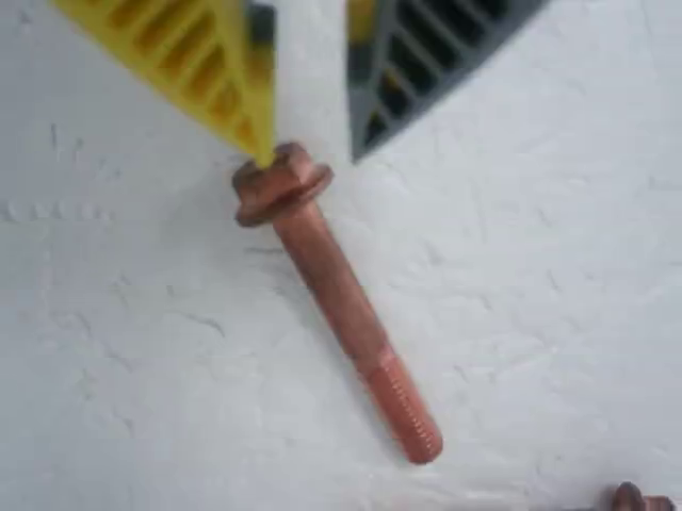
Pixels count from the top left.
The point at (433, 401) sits 17.8 cm from the camera.
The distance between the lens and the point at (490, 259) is 17.1 cm.
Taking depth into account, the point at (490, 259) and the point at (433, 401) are 5.6 cm apart.
